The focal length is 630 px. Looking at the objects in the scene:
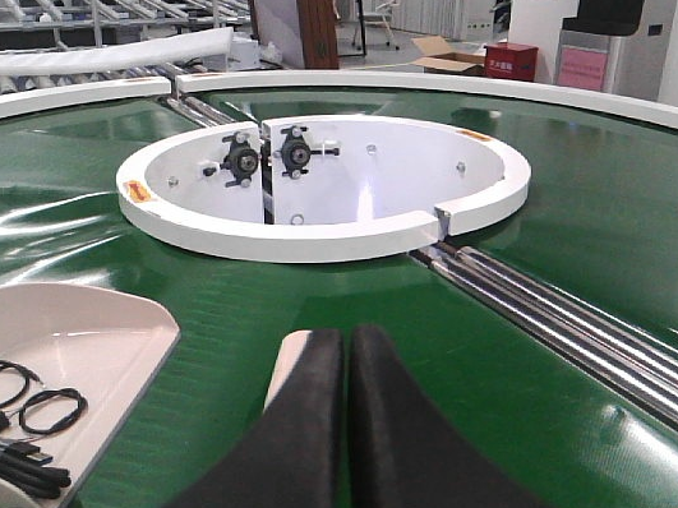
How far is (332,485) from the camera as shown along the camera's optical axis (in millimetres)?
75

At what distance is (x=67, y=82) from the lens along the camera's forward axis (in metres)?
1.919

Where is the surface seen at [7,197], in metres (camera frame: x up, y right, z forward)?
(0.084, -0.484, 0.932)

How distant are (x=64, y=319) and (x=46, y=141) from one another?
0.727m

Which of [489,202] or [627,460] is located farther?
[489,202]

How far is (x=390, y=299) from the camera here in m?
0.673

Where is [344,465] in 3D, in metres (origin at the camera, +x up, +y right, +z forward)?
(-0.030, 0.001, 0.092)

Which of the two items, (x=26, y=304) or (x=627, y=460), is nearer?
(x=627, y=460)

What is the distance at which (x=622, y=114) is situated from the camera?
1.422 meters

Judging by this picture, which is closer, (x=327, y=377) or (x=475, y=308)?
(x=327, y=377)

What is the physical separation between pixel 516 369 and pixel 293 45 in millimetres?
1849

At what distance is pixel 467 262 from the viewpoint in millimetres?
757

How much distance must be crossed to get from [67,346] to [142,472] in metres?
0.187

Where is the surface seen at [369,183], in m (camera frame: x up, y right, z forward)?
(0.141, 0.061, 1.256)

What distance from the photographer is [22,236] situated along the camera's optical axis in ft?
2.657

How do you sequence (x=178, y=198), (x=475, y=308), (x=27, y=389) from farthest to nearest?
(x=178, y=198)
(x=475, y=308)
(x=27, y=389)

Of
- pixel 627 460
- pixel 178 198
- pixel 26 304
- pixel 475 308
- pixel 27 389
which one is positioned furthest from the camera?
pixel 178 198

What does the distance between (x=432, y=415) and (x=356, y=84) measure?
1.708m

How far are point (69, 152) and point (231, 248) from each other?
0.565m

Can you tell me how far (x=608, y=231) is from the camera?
2.764 ft

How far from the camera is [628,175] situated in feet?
3.466

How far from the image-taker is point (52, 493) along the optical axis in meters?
0.405

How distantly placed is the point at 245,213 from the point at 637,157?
731mm
